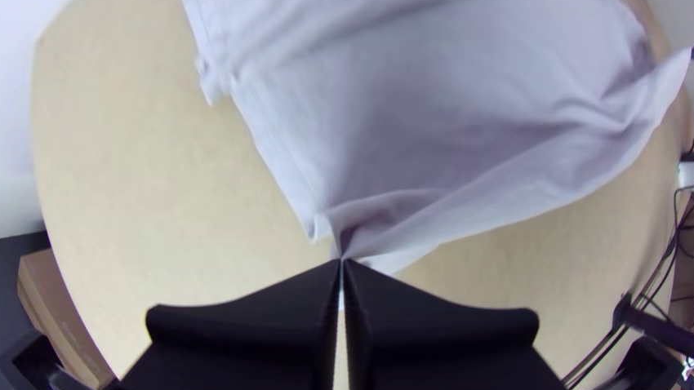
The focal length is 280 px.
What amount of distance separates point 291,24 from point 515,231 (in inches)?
9.73

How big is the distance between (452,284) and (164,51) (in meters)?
0.32

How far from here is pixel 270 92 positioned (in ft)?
0.64

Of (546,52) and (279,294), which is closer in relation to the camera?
(279,294)

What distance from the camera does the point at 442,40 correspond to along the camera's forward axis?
0.632 ft

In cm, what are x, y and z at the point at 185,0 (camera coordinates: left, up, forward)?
(15.2, 18.5, 18.6)

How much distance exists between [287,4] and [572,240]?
13.30 inches

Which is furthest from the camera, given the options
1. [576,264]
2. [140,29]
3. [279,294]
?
[576,264]

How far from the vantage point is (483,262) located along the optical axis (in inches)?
8.11

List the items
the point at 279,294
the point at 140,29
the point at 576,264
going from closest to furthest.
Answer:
the point at 279,294 < the point at 140,29 < the point at 576,264

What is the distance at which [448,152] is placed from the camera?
197 mm

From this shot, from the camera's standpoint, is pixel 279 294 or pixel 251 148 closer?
pixel 279 294

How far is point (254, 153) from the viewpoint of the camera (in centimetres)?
19.5

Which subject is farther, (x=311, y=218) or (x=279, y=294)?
(x=311, y=218)

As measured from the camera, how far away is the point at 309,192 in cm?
19.7

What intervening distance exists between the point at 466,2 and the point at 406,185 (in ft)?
0.58

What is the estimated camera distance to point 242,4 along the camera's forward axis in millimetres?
187

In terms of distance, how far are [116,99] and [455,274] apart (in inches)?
13.27

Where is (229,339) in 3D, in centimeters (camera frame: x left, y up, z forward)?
(1.8, -2.3, 3.7)

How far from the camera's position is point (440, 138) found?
0.20 metres

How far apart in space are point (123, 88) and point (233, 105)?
0.411 feet

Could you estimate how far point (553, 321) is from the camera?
0.21m

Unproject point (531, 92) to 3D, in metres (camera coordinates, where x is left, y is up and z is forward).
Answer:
(-0.162, 0.089, 0.196)
